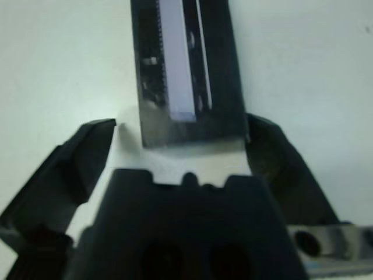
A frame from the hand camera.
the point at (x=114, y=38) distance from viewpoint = 11.6 cm
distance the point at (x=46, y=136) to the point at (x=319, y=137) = 17.7 cm
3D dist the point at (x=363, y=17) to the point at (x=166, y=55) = 14.1 cm
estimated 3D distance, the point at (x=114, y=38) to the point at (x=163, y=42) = 4.4 cm
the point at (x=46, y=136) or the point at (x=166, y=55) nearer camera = the point at (x=166, y=55)
